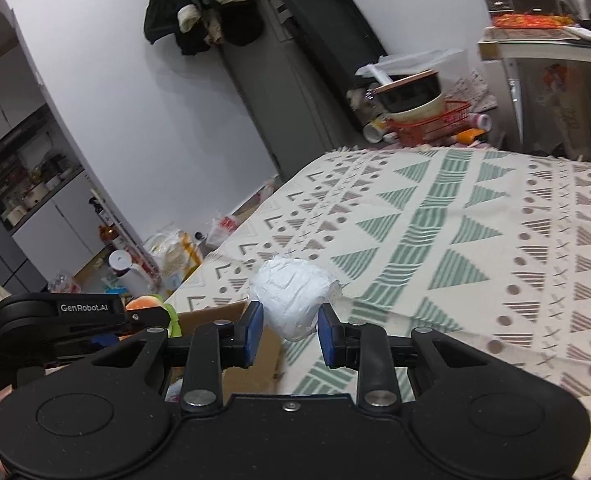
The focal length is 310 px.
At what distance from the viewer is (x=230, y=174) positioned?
1.689 meters

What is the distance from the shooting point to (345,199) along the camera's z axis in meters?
0.610

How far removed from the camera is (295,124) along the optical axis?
155.3 cm

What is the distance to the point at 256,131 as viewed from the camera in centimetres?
176.3

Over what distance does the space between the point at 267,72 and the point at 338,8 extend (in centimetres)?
65.8

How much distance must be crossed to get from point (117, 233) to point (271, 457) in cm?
204.5

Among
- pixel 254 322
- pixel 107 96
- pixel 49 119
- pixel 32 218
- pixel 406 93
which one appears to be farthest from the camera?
pixel 49 119

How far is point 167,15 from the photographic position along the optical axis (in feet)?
3.396

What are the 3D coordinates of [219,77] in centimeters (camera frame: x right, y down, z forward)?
(-42.6, -90.9, 151.9)

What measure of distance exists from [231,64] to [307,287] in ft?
5.680

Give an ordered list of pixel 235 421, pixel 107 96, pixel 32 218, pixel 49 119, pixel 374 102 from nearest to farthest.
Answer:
pixel 235 421 < pixel 374 102 < pixel 107 96 < pixel 32 218 < pixel 49 119

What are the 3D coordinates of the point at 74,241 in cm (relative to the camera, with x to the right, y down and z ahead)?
(-184.6, 2.4, 209.9)

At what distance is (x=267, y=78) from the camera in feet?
4.717

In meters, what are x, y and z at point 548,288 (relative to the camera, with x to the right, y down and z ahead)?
(0.302, 0.059, 0.272)

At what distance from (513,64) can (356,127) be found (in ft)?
1.866

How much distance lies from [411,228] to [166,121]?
1.366m

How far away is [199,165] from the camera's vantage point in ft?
5.093

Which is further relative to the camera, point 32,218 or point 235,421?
point 32,218

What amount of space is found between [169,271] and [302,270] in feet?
4.399

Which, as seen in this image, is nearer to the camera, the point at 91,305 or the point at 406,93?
the point at 91,305

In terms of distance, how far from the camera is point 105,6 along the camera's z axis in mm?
961

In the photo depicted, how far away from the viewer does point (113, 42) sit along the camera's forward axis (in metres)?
1.066

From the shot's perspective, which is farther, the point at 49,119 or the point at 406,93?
the point at 49,119
